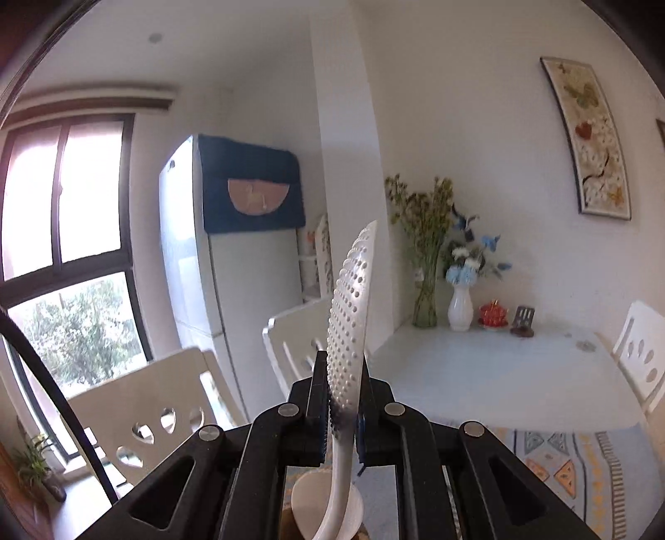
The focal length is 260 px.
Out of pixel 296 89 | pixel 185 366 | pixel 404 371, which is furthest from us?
pixel 296 89

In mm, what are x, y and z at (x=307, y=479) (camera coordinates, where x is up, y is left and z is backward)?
(-146, 21, -162)

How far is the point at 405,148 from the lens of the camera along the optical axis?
2.677ft

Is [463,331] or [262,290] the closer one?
[463,331]

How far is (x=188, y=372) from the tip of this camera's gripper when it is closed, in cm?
41.5

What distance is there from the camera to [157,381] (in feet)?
1.185

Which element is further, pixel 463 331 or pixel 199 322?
pixel 199 322

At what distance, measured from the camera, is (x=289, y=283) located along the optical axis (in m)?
1.193

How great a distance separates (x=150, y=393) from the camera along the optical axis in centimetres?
34.4

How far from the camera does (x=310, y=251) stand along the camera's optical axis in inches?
43.96

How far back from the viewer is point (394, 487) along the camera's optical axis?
10.62 inches

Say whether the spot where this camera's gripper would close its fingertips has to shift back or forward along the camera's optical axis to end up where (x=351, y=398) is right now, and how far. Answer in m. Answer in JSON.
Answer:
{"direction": "back", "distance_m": 0.042}

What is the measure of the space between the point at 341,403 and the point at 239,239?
3.204 ft

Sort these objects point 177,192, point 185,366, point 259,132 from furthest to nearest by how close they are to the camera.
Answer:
point 259,132 > point 177,192 > point 185,366

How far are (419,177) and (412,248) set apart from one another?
263 mm

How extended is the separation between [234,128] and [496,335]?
69.71 inches

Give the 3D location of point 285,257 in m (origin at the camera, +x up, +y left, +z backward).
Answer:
(0.168, 0.225, -1.164)

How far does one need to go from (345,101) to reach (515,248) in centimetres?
80.1

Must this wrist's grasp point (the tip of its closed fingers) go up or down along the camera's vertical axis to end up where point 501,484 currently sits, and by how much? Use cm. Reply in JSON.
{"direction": "down", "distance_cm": 1.7}

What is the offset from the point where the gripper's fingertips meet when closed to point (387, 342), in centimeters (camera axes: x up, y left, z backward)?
(-11.7, -16.6, -65.9)

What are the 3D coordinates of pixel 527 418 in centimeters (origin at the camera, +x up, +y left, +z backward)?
(-23.6, -36.6, -34.0)

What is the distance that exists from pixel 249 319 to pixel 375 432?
3.355ft

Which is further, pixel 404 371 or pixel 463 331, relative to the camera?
pixel 463 331

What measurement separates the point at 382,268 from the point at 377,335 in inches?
9.21

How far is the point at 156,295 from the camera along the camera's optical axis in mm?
1179

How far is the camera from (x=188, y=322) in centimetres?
103.5

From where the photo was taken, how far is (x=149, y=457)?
0.297 meters
